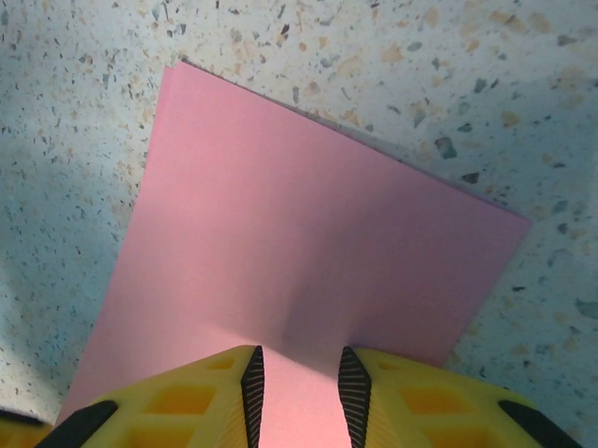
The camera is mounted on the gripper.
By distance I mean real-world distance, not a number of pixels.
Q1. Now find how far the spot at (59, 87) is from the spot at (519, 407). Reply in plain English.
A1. About 15.3 cm, straight-line.

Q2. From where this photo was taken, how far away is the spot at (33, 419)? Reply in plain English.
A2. The depth is 14.4 cm.

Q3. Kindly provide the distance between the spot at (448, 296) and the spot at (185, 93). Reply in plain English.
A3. I'd say 8.3 cm.

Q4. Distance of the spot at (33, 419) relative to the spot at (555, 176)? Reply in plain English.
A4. Roughly 19.1 cm in a straight line.

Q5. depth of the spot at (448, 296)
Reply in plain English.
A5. The camera is 7.8 cm from the spot at (448, 296).

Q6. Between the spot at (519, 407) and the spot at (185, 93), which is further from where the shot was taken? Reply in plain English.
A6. Looks like the spot at (185, 93).

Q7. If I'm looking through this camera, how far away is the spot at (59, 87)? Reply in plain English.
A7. 12.1 cm or so.

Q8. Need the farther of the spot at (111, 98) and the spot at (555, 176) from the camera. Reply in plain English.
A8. The spot at (111, 98), it's more distant.

